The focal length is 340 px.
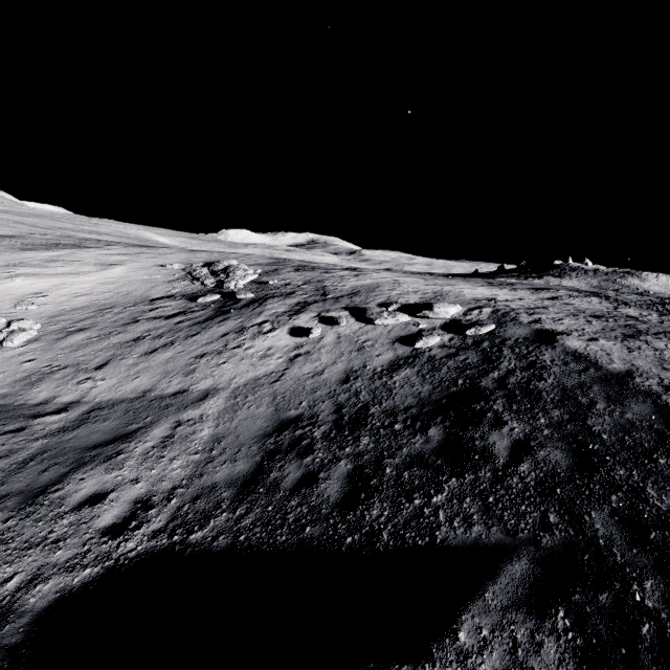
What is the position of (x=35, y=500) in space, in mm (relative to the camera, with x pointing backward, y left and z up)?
(-6574, 5886, -3256)

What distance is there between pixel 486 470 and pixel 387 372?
167 inches

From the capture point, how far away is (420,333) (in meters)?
12.1

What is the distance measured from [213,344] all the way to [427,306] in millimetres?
8516

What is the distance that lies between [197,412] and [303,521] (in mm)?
4779

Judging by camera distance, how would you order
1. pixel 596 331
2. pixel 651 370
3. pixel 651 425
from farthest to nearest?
pixel 596 331, pixel 651 370, pixel 651 425

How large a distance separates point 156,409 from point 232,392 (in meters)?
2.12

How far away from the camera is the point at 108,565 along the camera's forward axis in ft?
18.1

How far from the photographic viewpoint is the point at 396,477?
21.1 ft

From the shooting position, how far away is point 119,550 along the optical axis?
226 inches

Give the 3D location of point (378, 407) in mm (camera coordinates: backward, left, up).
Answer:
(-8562, -1110, -1860)

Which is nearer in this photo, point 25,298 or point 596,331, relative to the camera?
point 596,331

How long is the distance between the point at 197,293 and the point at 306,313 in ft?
24.1

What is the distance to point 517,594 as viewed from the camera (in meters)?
4.33

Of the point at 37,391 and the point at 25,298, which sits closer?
the point at 37,391

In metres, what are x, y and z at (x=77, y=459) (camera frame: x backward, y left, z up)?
(-7.71, 5.91, -2.85)

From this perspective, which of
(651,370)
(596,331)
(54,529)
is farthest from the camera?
(596,331)

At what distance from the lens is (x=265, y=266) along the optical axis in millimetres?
23188

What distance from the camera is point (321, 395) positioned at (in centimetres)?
941

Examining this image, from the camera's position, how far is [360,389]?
9398mm

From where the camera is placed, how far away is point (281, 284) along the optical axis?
1811cm

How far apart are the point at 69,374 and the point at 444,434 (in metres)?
12.4
